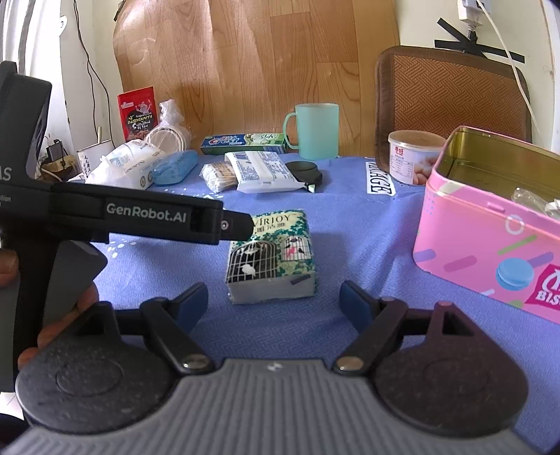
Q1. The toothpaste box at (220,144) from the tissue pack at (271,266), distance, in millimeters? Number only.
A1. 458

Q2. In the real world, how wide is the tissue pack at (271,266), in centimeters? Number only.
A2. 5.4

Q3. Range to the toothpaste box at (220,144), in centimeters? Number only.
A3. 55.0

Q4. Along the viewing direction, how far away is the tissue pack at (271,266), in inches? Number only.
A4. 6.1

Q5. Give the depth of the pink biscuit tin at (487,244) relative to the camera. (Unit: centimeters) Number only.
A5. 12.0

